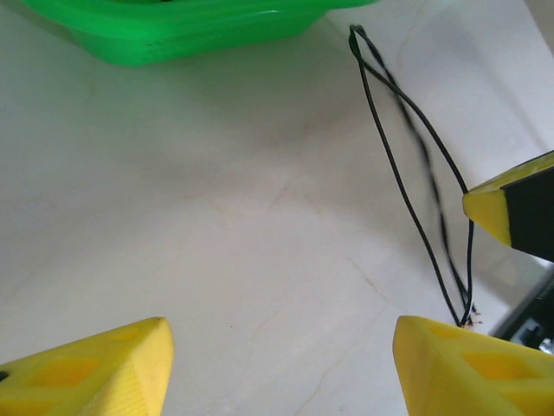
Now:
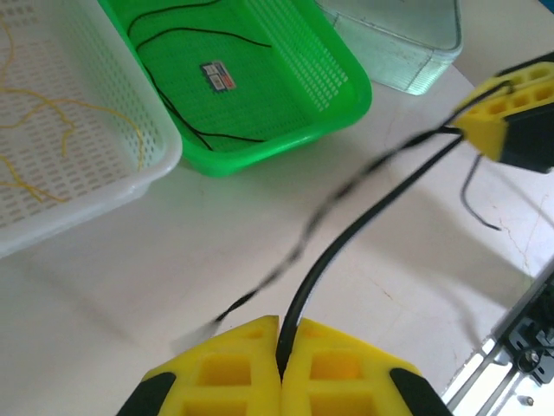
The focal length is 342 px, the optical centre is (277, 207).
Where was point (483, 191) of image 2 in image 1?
[508, 149]
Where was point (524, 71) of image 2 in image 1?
out of view
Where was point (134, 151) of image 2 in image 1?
out of view
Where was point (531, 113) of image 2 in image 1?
moved
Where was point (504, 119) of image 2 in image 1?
moved
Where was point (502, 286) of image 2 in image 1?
[507, 278]
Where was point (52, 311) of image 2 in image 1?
out of view
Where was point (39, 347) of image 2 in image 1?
out of view
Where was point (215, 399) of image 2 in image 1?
on the gripper
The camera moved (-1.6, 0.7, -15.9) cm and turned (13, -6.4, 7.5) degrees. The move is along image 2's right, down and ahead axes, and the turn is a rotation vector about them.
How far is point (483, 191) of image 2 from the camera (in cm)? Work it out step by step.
Match in image 1: (508, 149)
Lens distortion: small
Without the rotation = (508, 149) rotated by (-13, 6.4, -7.5) degrees = (557, 191)
Disparity in x = 557 − 483 = 74 px
Pixels from centre = 557 − 277 = 280 px
Depth = (focal length × move right − pixels from centre × move ahead) / disparity = (342 × (-1.6) − 280 × (-15.9)) / 74 = (-547.2 − (-4452)) / 74 = 3904.8 / 74 = 52.8 cm
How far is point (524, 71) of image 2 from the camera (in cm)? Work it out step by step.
Match in image 1: out of view, so can't triangulate
Depth ≈ 21.7 cm
